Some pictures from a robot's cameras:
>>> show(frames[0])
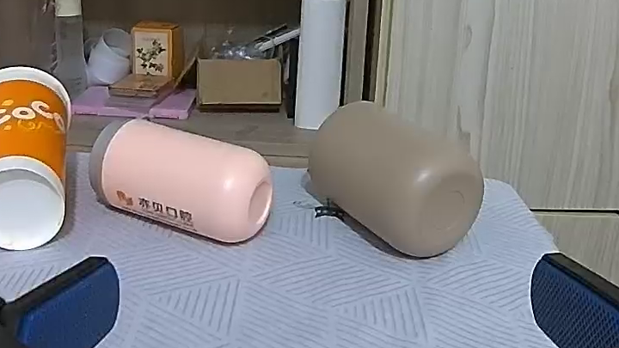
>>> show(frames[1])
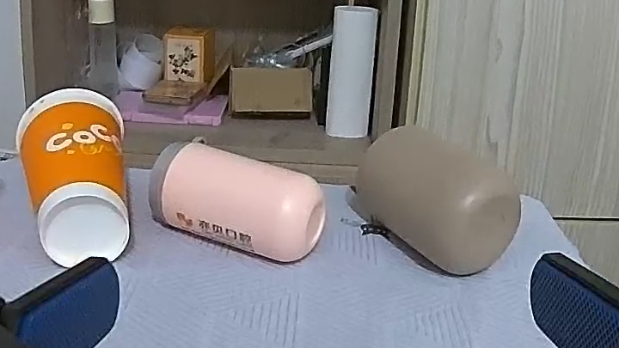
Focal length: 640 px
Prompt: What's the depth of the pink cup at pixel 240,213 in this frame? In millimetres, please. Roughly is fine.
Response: 409 mm

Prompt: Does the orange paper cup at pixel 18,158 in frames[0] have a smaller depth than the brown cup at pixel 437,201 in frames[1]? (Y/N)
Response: Y

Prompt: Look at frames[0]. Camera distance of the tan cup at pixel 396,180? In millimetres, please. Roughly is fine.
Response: 378 mm

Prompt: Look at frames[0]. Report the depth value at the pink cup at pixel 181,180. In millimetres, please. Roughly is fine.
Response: 381 mm

